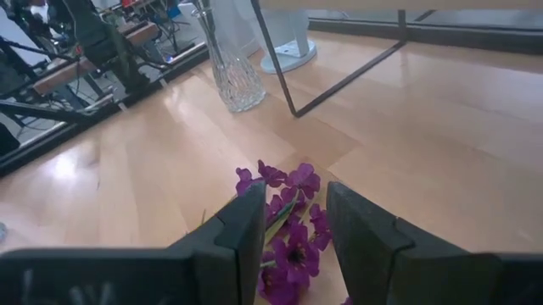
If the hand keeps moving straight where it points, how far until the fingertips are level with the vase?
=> Around 31.6 cm to go.
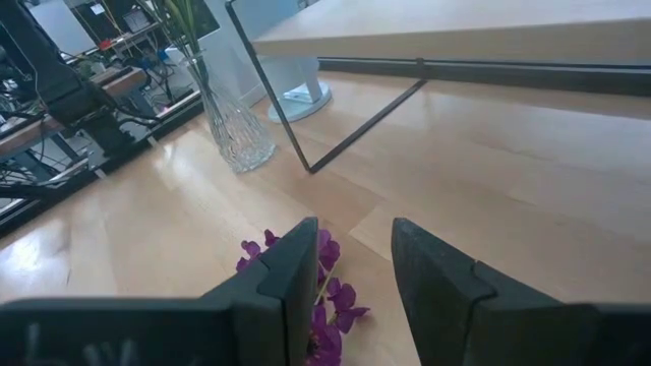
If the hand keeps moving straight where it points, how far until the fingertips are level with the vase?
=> Around 30.7 cm to go.
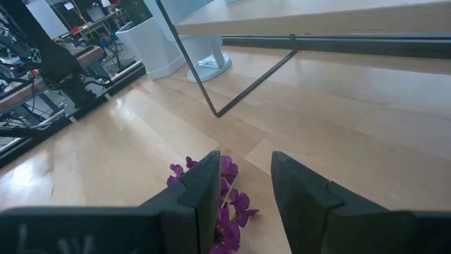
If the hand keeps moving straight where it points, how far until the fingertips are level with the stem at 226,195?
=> Around 8.3 cm to go.
